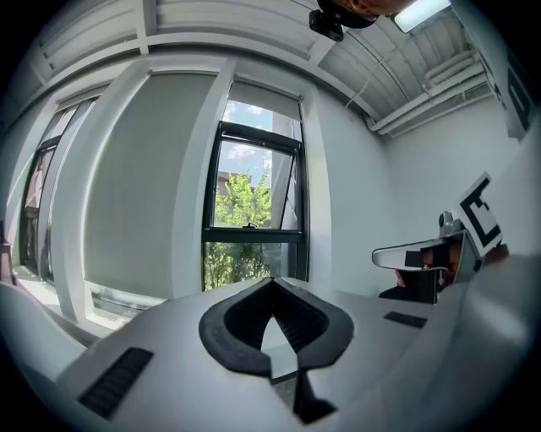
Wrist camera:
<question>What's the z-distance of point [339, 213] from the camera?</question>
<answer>83.9 centimetres</answer>
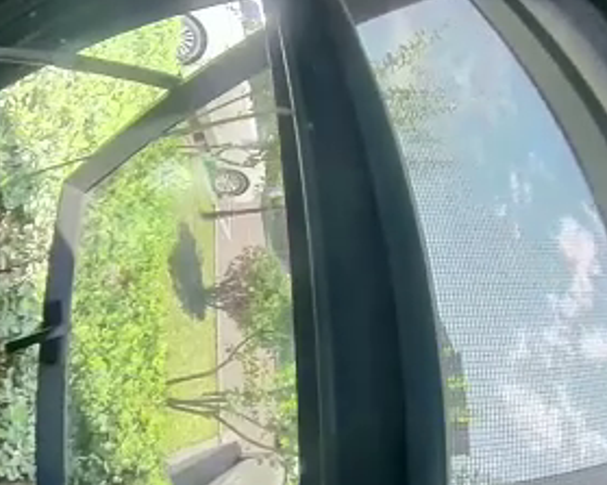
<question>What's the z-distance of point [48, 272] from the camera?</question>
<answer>50.4 centimetres</answer>
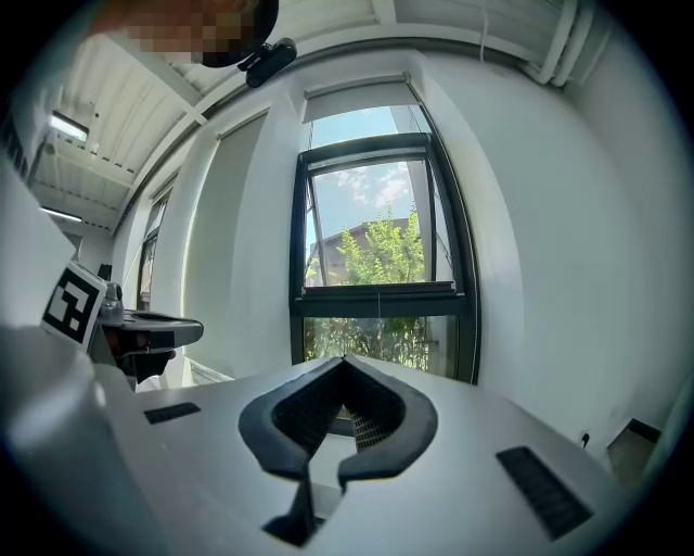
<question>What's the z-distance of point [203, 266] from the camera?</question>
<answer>81.3 centimetres</answer>
